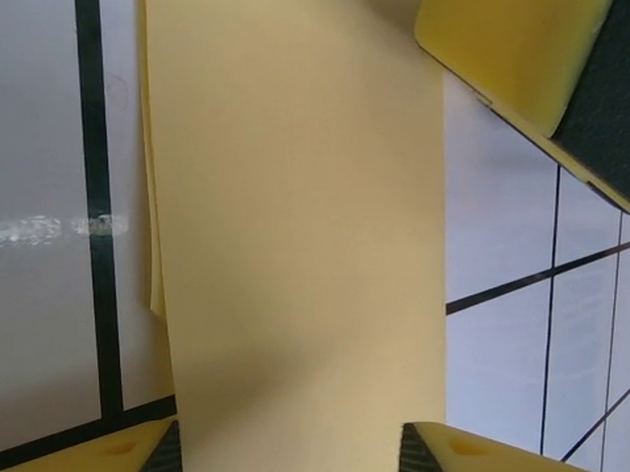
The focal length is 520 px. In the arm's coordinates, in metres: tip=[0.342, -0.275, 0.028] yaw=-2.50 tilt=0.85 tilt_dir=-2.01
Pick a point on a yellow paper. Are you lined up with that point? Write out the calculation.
Yellow paper: at (295, 99)
Where the gripper would land if lowered vertically: (231, 416)
Gap right in the picture ~ 0.017 m
Gap up in the picture ~ 0.065 m
Picture right, in the arm's axes = (cos(yaw), sin(yaw)) = (cos(-2.50), sin(-2.50)) = (-0.801, -0.598)
Picture up, in the arm's axes = (-sin(yaw), cos(yaw)) = (0.598, -0.801)
Move = gap right * picture right + gap up * picture up = 0.017 * (-0.801, -0.598) + 0.065 * (0.598, -0.801) = (0.025, -0.062) m
Target = tip + move = (0.342, -0.275) + (0.025, -0.062) = (0.367, -0.337) m
Length of the move = sqrt(0.025**2 + (-0.062)**2) = 0.067 m
Lined up (within 0.02 m)? 0.067 >= 0.02, so no
